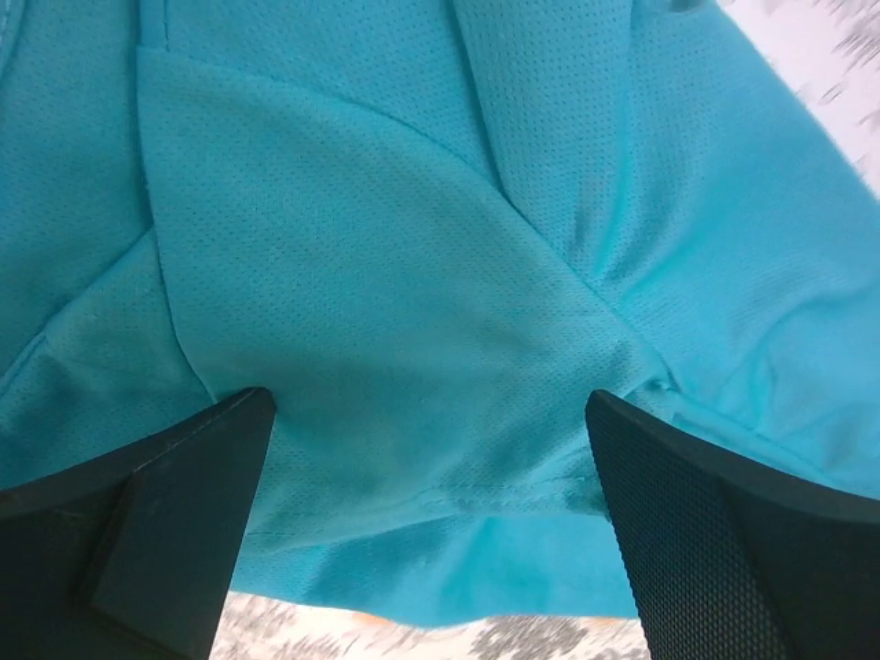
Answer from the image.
To be level with the folded sleeve at <413, 344>, the gripper must still advance 1.6 centimeters.
I need to move sideways to line up with the folded sleeve at <413, 344>, and the move is 0.3 centimeters to the left.
